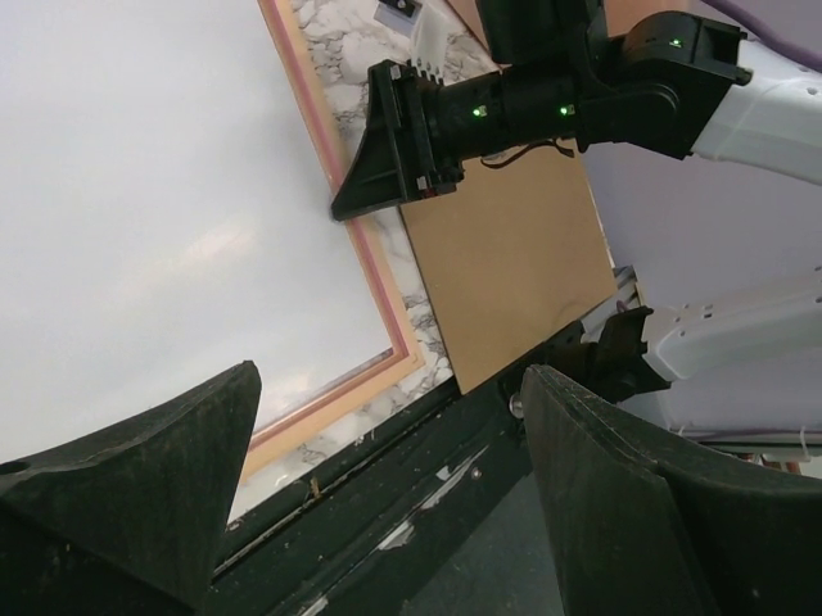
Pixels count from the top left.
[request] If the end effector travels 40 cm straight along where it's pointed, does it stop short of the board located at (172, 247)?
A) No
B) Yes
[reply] A
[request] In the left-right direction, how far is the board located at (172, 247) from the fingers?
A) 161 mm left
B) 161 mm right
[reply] A
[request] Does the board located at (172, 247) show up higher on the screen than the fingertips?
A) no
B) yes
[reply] B
